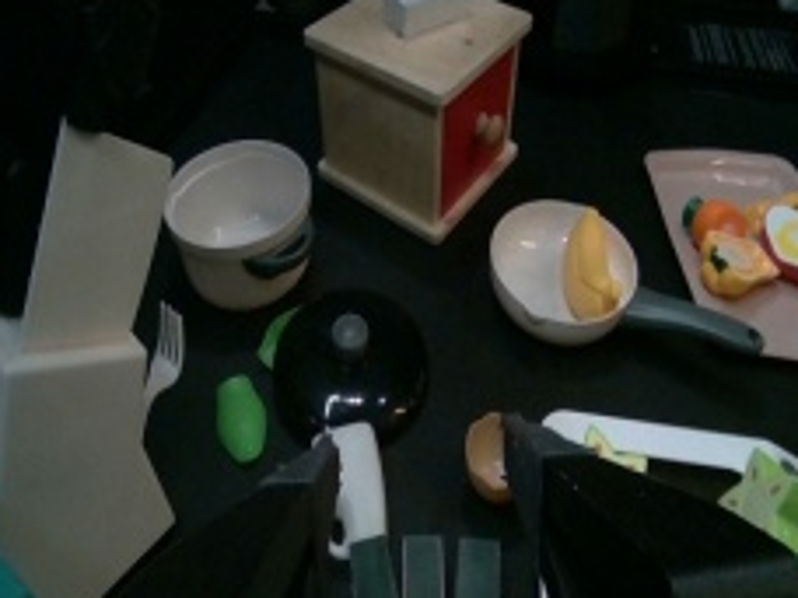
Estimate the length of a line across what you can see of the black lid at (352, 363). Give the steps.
Physical size ≈ 10.4 cm
Edge pixels: (273, 370), (426, 358)
Apparent size = sqrt((426 - 273)^2 + (370 - 358)^2) = 153 px
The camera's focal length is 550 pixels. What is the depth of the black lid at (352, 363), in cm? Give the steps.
Distance = focal length * physical size / apparent size = 550 * 10.4 / 153 = 37.4 cm
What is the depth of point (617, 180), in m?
0.53
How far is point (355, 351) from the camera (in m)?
0.36
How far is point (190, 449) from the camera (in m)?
0.36
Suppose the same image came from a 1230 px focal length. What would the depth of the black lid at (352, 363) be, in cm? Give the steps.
Distance = focal length * physical size / apparent size = 1230 * 10.4 / 153 = 83.6 cm
